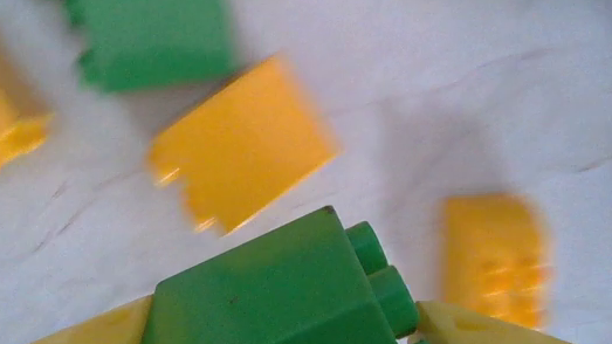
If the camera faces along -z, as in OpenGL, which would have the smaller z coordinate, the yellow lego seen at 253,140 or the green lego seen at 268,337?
the yellow lego
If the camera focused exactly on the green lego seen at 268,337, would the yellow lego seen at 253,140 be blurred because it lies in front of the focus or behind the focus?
behind the focus
